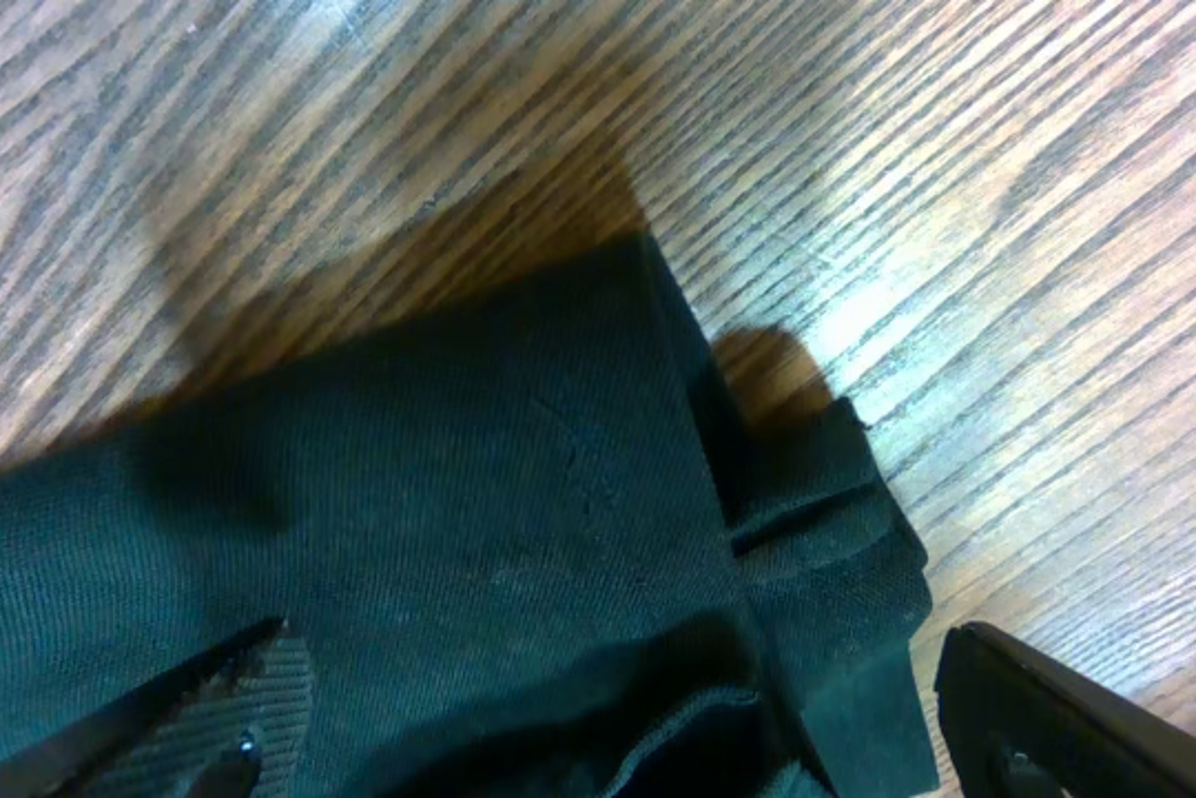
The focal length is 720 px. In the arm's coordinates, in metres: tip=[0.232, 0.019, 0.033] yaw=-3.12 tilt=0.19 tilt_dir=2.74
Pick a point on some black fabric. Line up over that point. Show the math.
Black fabric: at (596, 588)
Going straight down, the gripper lands at: (598, 549)
Error right in the image: about 0.000 m
Error up in the image: about -0.007 m
Image right, in the arm's axes = (cos(yaw), sin(yaw)) = (cos(-3.12), sin(-3.12)) = (-1.000, -0.022)
Image up, in the arm's axes = (-sin(yaw), cos(yaw)) = (0.022, -1.000)
Move = error right * image right + error up * image up = 0.000 * (-1.000, -0.022) + (-0.007) * (0.022, -1.000) = (0.000, 0.007) m
Goal = tip + move = (0.232, 0.019) + (0.000, 0.007) = (0.232, 0.026) m
Length of the move = sqrt(0.000^2 + 0.007^2) = 0.007 m
Lined up to begin with (within 0.02 m)? 0.007 < 0.02, so yes
